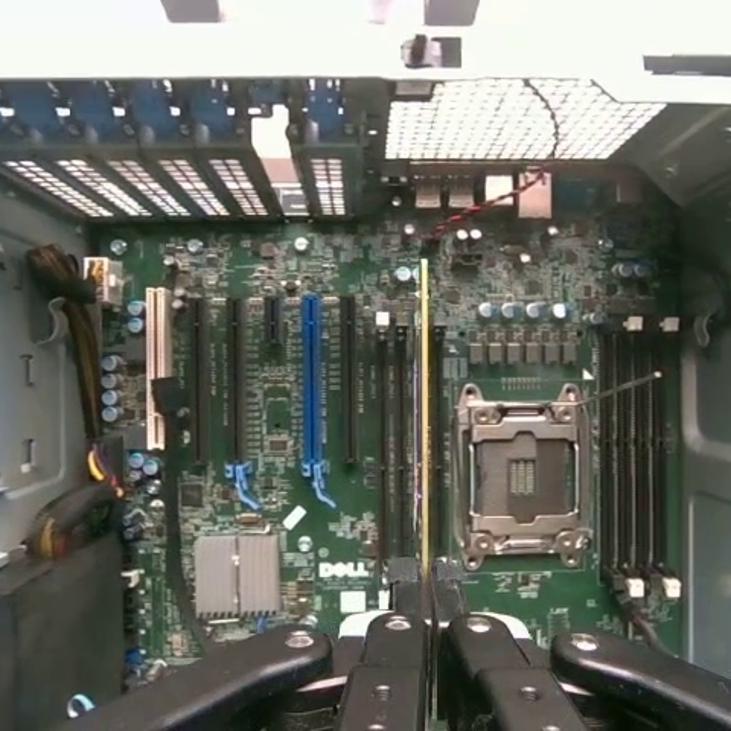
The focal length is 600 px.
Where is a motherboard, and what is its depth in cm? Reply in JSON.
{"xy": [293, 335], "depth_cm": 33.4}
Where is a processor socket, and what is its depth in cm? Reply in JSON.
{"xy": [523, 468], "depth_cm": 33.5}
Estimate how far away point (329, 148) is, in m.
0.229
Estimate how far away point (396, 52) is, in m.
0.186
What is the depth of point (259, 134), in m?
0.228
